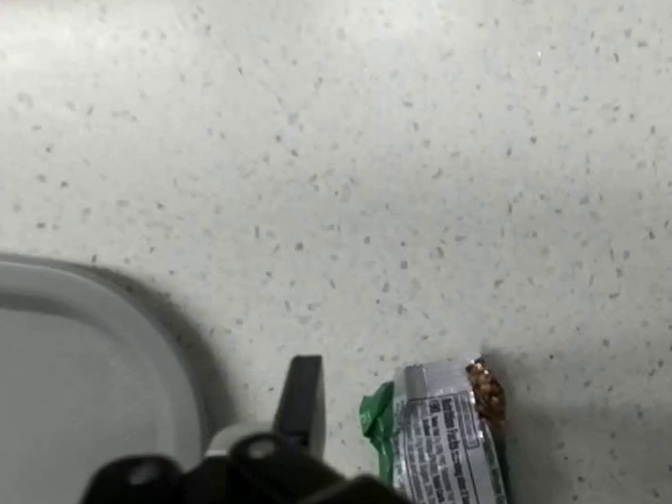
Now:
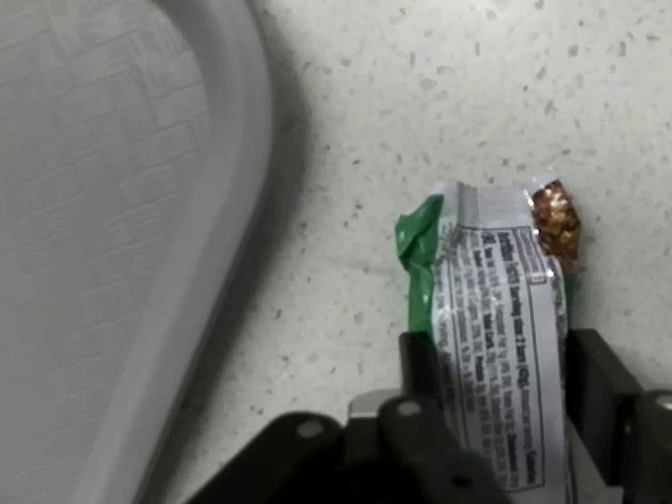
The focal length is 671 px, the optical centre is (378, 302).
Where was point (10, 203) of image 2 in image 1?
[30, 492]
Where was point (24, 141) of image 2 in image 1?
[26, 446]
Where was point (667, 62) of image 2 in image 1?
[477, 251]
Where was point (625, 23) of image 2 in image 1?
[435, 234]
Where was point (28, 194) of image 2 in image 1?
[41, 482]
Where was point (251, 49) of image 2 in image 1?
[162, 352]
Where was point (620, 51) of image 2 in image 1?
[439, 255]
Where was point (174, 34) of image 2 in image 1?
[108, 341]
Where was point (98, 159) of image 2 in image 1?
[83, 443]
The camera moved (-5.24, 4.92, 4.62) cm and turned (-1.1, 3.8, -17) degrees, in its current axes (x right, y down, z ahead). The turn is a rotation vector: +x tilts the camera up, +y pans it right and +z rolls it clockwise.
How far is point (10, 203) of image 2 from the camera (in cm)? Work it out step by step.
Match in image 1: (30, 492)
Lens distortion: small
With the camera's turn undone = (30, 492) rotated by (1.1, -3.8, 17) degrees = (-67, 365)
Shift in y = 365 - 203 = 162 px
Pixels from centre = 365 - 302 = 63 px
Depth = (focal length · move down - pixels from centre · move ahead) / shift = (671 · 4.92 - 63 · 4.62) / 162 = (3301.32 - 291.06) / 162 = 3010.26 / 162 = 18.6 cm
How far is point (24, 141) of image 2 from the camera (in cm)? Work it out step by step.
Match in image 1: (26, 446)
Lens distortion: small
With the camera's turn undone = (26, 446) rotated by (1.1, -3.8, 17) degrees = (-58, 318)
Shift in y = 318 - 141 = 177 px
Pixels from centre = 318 - 302 = 16 px
Depth = (focal length · move down - pixels from centre · move ahead) / shift = (671 · 4.92 - 16 · 4.62) / 177 = (3301.32 - 73.92) / 177 = 3227.4 / 177 = 18.2 cm
